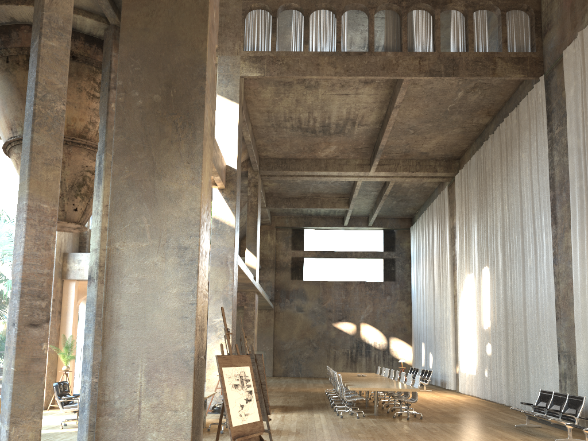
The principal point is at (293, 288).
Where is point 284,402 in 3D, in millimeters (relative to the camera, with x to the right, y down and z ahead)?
(-286, 3438, 15208)

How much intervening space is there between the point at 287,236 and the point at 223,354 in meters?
24.4

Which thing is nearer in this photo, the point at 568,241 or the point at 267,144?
the point at 568,241

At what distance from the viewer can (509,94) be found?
50.0ft

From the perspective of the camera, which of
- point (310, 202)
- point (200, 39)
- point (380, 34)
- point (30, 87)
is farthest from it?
point (310, 202)

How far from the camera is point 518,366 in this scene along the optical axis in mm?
14096

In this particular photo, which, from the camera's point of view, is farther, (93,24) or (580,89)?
(580,89)

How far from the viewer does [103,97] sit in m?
7.39

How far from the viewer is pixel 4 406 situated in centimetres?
504

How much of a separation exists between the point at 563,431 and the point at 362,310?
18899 millimetres

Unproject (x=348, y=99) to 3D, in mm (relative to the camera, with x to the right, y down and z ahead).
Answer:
(1708, -5891, 15721)

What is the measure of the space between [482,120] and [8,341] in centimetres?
1626

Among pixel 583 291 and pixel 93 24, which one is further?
pixel 583 291

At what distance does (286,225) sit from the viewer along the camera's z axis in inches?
1170

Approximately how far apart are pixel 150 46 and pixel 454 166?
16.7 metres

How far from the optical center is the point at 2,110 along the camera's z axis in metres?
8.07

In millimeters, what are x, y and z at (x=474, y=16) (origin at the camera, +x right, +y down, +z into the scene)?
(4923, -7449, 13801)

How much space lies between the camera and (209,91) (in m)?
6.33

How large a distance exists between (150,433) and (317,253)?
24636 mm

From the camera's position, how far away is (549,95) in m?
12.9

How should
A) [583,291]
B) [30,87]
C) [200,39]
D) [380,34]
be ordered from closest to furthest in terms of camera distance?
1. [30,87]
2. [200,39]
3. [583,291]
4. [380,34]

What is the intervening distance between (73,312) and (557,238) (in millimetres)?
12425

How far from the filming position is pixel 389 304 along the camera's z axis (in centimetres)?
2936
